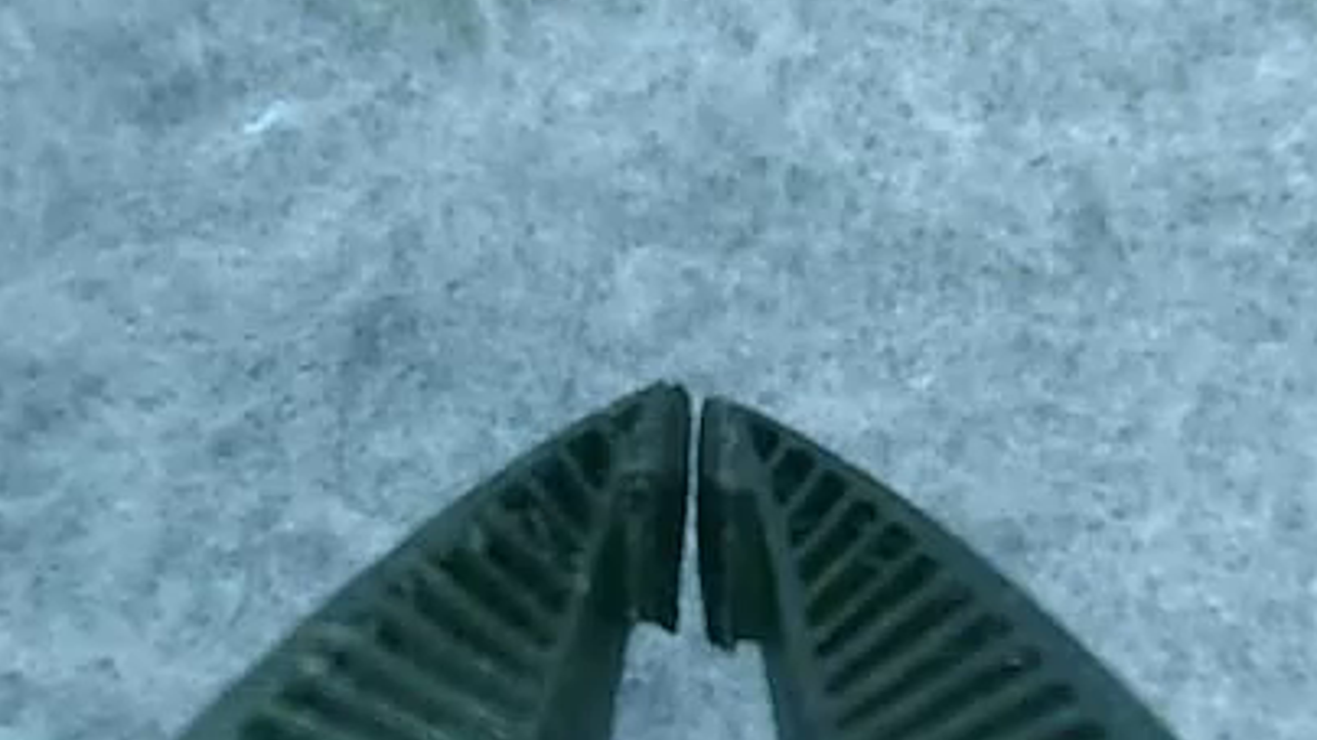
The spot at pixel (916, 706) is 1.8 inches above the floor.
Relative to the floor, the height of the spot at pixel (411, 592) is 1.6 inches.
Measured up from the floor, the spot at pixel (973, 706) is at 1.8 inches.
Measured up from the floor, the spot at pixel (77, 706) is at 0.0 inches.
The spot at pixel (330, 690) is 1.9 inches above the floor.
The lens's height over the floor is 5.4 inches.
